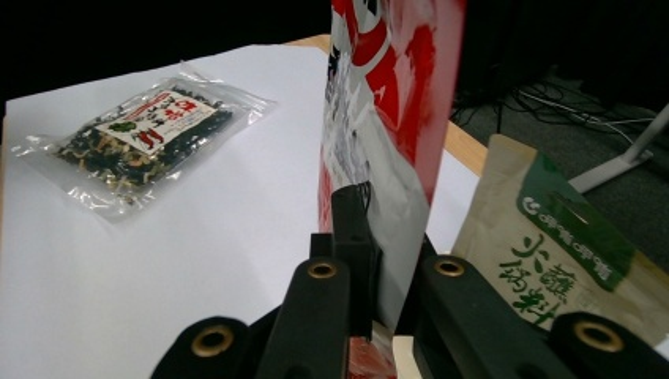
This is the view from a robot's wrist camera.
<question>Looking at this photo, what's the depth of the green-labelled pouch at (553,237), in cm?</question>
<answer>20.8</answer>
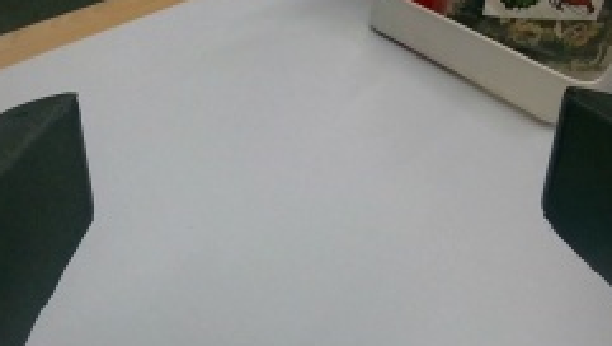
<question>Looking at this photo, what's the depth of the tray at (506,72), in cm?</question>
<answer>46.7</answer>
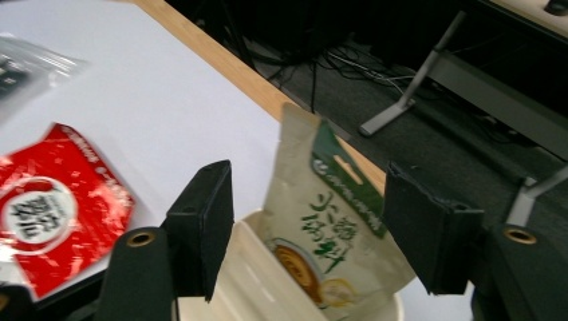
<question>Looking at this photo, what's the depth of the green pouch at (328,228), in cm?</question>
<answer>22.3</answer>
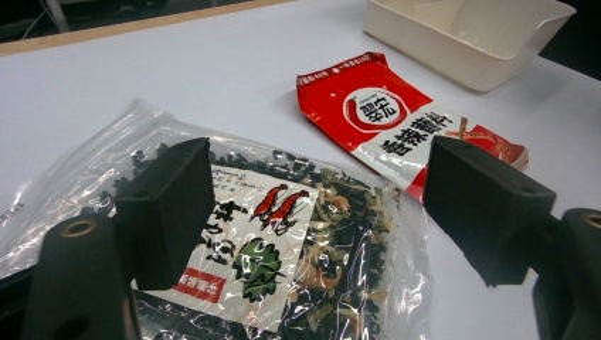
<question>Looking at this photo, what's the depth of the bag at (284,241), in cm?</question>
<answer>18.4</answer>
